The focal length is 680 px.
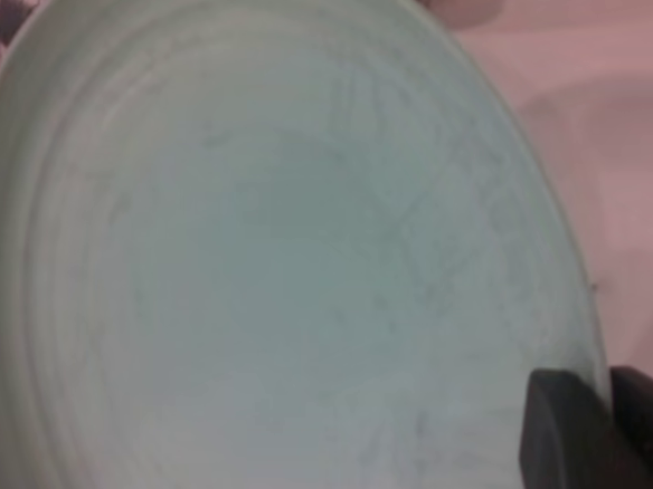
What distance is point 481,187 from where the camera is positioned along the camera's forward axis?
153mm

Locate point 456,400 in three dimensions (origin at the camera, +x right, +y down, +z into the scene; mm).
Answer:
(31, 37, 162)

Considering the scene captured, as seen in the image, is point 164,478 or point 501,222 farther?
point 164,478

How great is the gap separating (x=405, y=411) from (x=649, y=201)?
0.125m

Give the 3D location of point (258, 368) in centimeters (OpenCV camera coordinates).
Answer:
(-2.0, 3.8, 20.3)

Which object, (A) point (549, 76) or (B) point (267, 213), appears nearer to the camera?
(B) point (267, 213)

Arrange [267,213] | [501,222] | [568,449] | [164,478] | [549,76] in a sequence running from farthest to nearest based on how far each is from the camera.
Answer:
[549,76] → [164,478] → [267,213] → [501,222] → [568,449]

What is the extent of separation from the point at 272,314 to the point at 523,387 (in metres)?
0.078

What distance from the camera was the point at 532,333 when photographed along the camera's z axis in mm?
147

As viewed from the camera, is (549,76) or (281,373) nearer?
(281,373)

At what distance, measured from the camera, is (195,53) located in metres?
0.206

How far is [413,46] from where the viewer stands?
6.25 inches

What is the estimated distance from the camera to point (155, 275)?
23.0cm

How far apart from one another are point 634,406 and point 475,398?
0.051 m

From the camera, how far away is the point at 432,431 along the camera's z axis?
0.167m

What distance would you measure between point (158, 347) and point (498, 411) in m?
0.123

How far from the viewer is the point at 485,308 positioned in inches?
6.12

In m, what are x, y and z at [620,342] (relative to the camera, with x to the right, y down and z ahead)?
(0.102, 0.034, 0.240)

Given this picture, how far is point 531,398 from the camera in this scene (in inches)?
4.84

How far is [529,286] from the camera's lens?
14.7 cm

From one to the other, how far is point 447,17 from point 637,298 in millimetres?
163

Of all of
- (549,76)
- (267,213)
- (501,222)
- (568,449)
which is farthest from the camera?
(549,76)

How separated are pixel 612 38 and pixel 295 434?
0.184 meters
